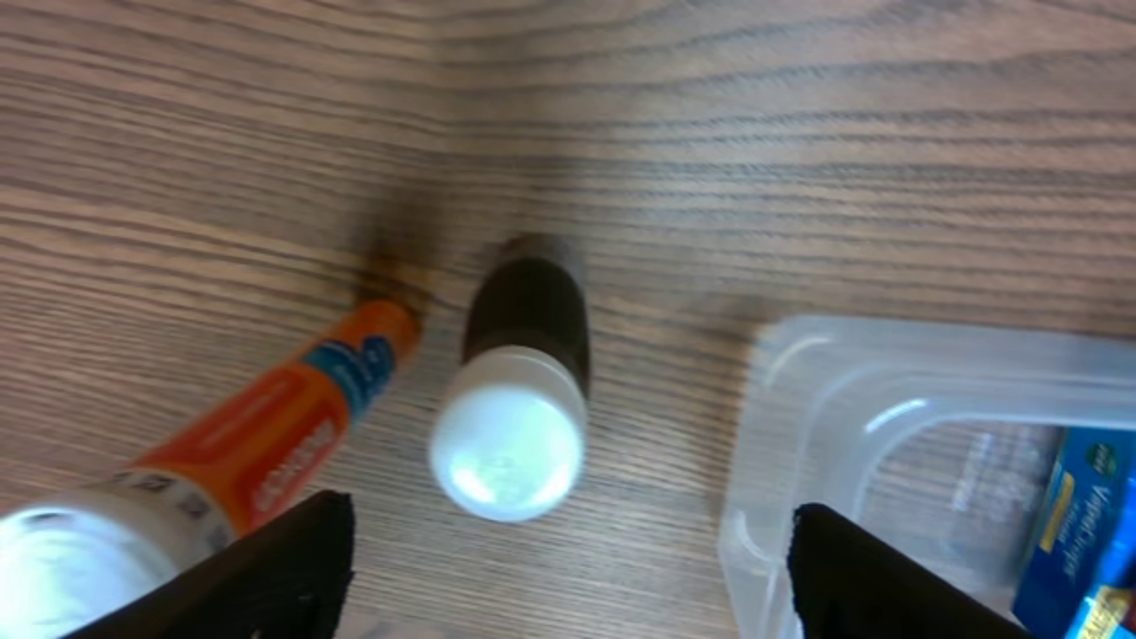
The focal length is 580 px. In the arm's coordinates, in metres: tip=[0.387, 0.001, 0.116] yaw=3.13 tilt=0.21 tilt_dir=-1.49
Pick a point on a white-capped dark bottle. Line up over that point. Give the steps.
White-capped dark bottle: pixel (515, 418)
Spot straight below the gripper: (567, 485)
Gap right in the image ≈ -0.009 m
Gap up in the image ≈ 0.014 m
Image right, in the arm's axes = (cos(yaw), sin(yaw)) = (cos(3.13), sin(3.13)) = (-1.000, 0.012)
Image up, in the arm's axes = (-sin(yaw), cos(yaw)) = (-0.012, -1.000)
Move = gap right * image right + gap up * image up = -0.009 * (-1.000, 0.012) + 0.014 * (-0.012, -1.000) = (0.009, -0.014) m
Goal = tip + move = (0.387, 0.001) + (0.009, -0.014) = (0.396, -0.013) m
Distance to move = sqrt(0.009^2 + (-0.014)^2) = 0.017 m
Already lined up (within 0.02 m)? 0.017 < 0.02, so yes
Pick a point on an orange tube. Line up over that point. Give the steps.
Orange tube: pixel (267, 435)
Spot straight below the gripper: (567, 485)
Gap right in the image ≈ -0.063 m
Gap up in the image ≈ 0.003 m
Image right, in the arm's axes = (cos(yaw), sin(yaw)) = (cos(3.13), sin(3.13)) = (-1.000, 0.012)
Image up, in the arm's axes = (-sin(yaw), cos(yaw)) = (-0.012, -1.000)
Move = gap right * image right + gap up * image up = -0.063 * (-1.000, 0.012) + 0.003 * (-0.012, -1.000) = (0.063, -0.004) m
Goal = tip + move = (0.387, 0.001) + (0.063, -0.004) = (0.450, -0.003) m
Distance to move = sqrt(0.063^2 + (-0.004)^2) = 0.063 m
Already lined up (within 0.02 m)? 0.063 >= 0.02, so no
